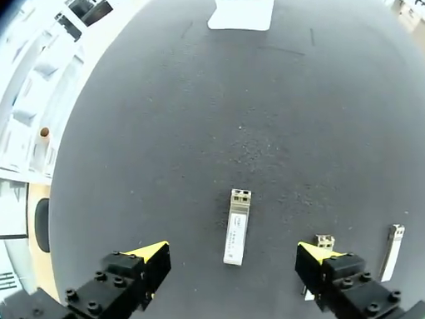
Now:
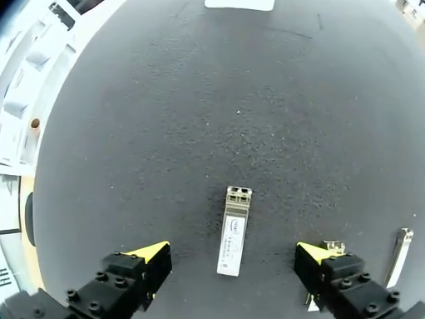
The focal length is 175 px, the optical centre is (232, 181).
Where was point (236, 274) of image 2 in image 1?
[240, 265]
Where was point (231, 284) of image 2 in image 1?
[235, 277]
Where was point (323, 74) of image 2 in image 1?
[314, 88]
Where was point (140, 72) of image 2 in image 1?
[151, 89]
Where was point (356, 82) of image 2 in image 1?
[345, 93]
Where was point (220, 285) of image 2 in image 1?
[224, 279]
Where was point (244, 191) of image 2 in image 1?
[245, 192]
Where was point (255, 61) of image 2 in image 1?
[253, 80]
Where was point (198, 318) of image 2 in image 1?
[205, 310]
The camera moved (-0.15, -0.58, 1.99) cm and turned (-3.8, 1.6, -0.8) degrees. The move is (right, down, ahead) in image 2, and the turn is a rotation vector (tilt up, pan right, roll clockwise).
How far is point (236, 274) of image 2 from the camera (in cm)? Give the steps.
In image 1: (240, 265)
Lens distortion: too large to triangulate
Estimated depth ≈ 10.0 cm
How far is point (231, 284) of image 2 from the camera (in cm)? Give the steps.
In image 1: (235, 277)
Lens distortion: too large to triangulate
Estimated depth ≈ 10.2 cm
